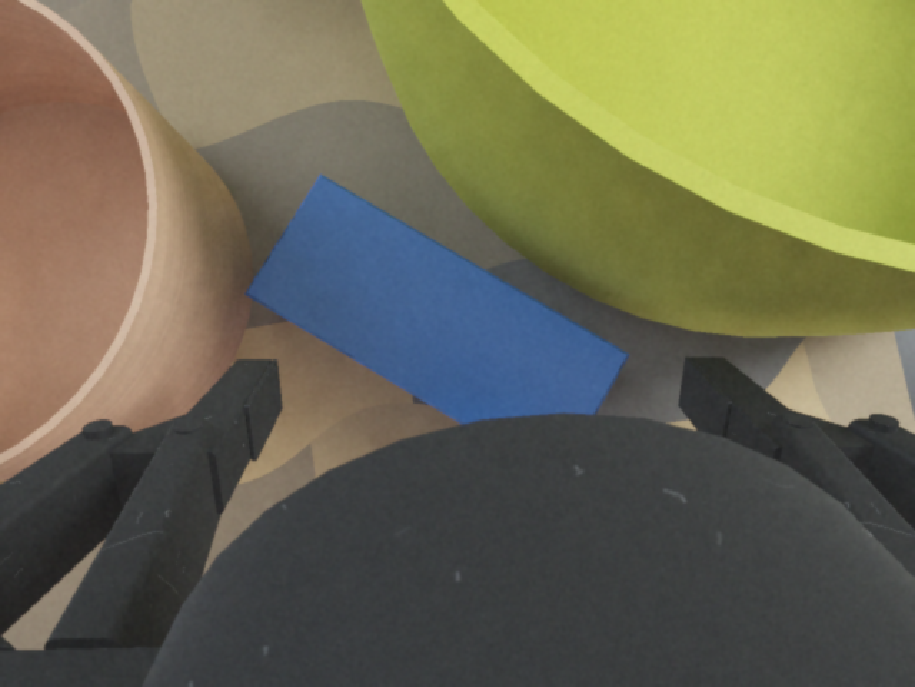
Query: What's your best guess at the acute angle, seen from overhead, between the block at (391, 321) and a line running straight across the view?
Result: 31°
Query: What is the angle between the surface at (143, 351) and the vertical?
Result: 0°
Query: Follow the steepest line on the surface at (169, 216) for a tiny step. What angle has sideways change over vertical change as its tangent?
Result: 0°
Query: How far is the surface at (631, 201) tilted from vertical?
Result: 0°
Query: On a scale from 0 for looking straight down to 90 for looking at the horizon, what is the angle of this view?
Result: 6°
